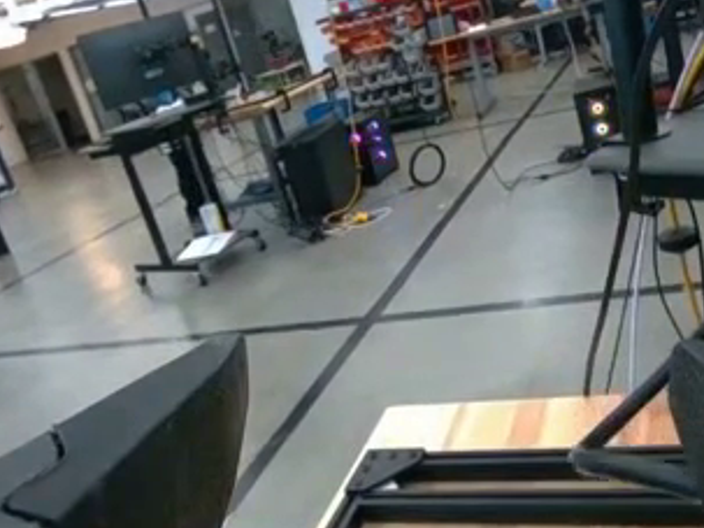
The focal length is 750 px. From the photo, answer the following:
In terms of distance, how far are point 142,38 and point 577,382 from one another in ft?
9.058

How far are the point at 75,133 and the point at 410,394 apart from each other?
4247 millimetres

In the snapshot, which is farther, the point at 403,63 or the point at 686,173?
the point at 403,63

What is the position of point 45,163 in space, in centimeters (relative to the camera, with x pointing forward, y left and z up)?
(622.7, 248.8, 81.8)

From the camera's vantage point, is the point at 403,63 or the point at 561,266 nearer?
the point at 561,266

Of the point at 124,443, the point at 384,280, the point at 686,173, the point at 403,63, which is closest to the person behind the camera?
the point at 124,443

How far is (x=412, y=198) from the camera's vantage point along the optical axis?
4588 mm

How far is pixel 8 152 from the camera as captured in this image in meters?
5.863

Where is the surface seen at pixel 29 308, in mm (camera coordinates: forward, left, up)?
(4647, 1940, -263)

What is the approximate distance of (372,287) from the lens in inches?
137.12

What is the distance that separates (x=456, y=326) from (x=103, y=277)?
8.973ft

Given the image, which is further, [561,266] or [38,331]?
[38,331]

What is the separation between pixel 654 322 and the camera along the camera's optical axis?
245.3cm

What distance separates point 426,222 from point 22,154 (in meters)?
3.546

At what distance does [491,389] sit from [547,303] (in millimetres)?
581

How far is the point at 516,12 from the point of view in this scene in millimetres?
5116

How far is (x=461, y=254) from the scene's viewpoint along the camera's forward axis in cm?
354.4

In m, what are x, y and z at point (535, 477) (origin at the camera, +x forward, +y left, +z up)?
(0.646, -0.159, -0.184)

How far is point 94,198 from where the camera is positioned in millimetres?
6091

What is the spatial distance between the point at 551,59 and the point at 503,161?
5.379 feet

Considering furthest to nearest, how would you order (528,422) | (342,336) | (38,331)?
(38,331)
(342,336)
(528,422)

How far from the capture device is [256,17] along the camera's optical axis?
5.423 meters

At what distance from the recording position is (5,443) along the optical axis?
3.045 metres
